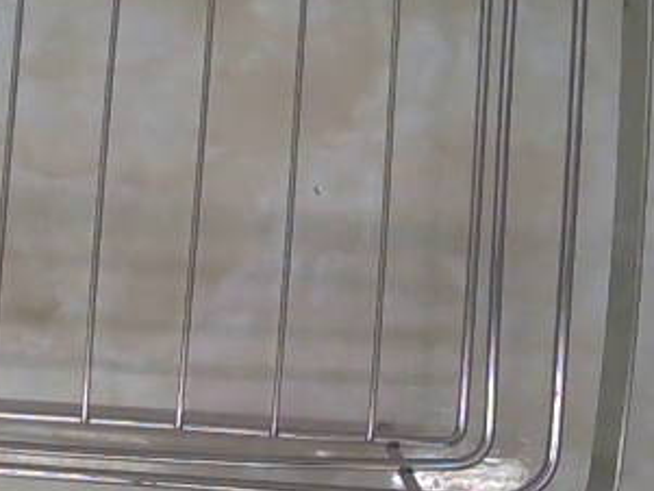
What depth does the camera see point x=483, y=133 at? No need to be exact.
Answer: I'd estimate 31 cm.
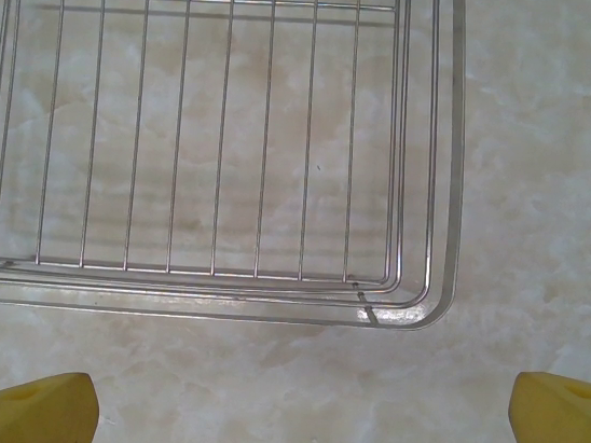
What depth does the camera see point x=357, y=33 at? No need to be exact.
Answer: I'd estimate 33 cm.
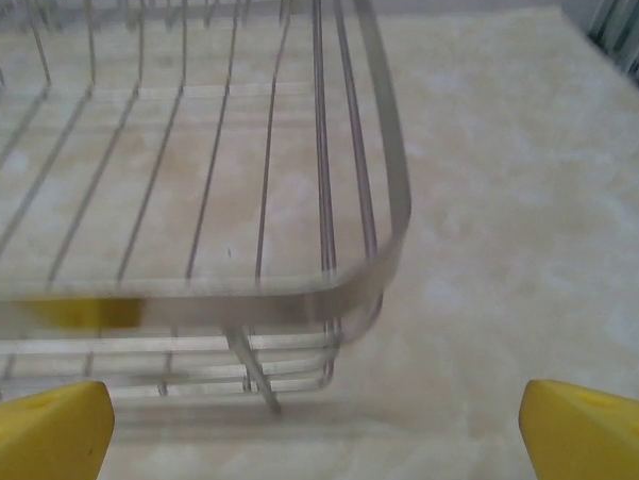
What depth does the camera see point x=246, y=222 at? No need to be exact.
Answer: I'd estimate 23 cm.
